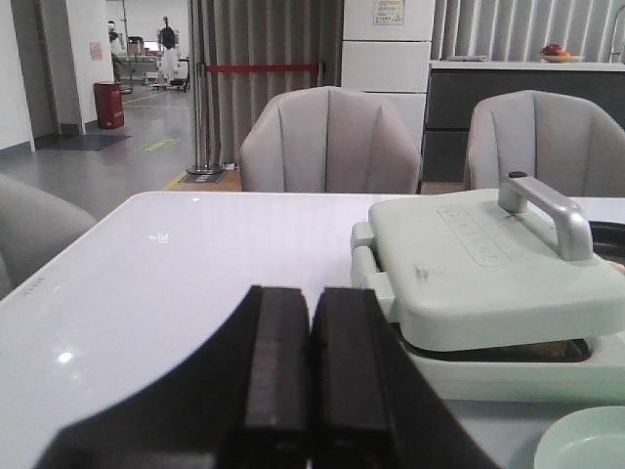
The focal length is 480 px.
which farther the point at (442, 225) vs the point at (330, 153): point at (330, 153)
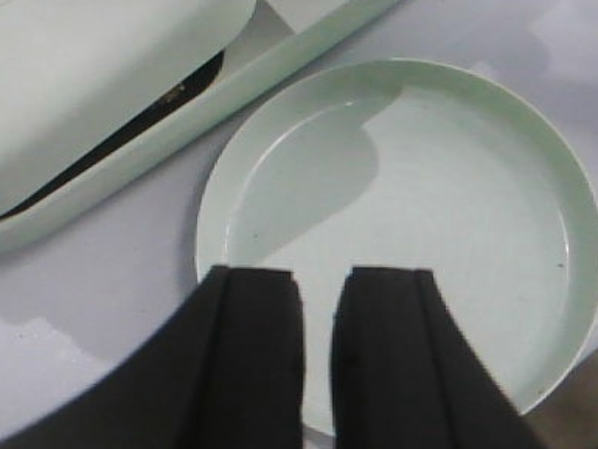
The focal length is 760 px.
which farther the point at (148, 45) vs the point at (351, 154): point at (351, 154)
